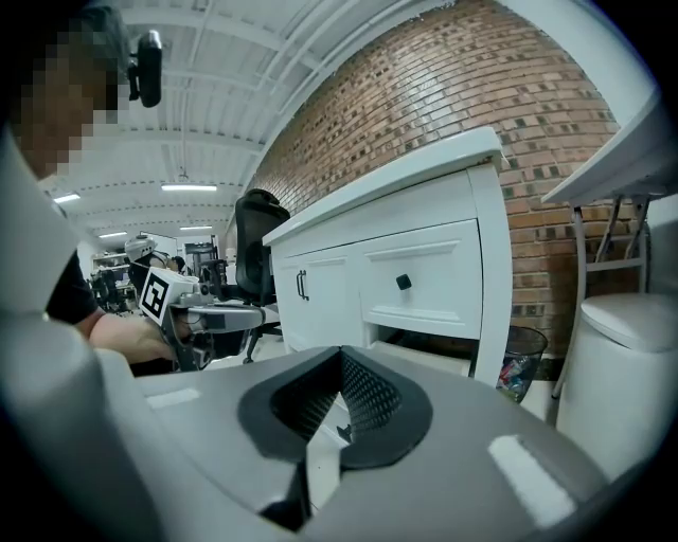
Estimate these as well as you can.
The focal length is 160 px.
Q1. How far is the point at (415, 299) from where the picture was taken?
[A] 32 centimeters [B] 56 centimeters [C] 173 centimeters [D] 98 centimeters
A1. [A]

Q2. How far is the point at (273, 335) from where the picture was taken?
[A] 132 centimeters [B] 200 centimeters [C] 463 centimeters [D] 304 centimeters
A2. [A]

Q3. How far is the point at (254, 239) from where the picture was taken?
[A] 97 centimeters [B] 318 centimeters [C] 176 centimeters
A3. [A]

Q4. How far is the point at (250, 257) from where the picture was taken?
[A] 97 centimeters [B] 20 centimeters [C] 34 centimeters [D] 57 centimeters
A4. [A]

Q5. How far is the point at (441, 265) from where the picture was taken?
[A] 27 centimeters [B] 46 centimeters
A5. [A]

